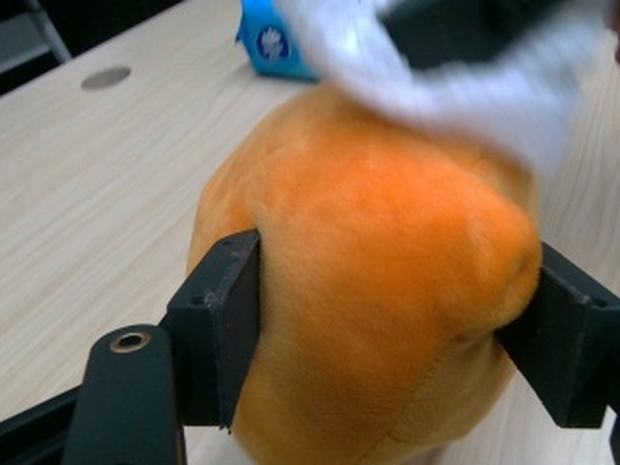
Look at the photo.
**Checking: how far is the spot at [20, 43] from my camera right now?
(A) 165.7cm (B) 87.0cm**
(A)

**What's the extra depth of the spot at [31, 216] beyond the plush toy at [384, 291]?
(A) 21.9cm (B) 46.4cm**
(A)

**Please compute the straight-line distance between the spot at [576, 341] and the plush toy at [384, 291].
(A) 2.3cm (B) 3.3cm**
(B)

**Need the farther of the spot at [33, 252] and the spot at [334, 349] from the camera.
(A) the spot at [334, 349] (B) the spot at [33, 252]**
(B)

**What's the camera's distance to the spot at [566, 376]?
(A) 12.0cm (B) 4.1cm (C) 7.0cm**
(C)

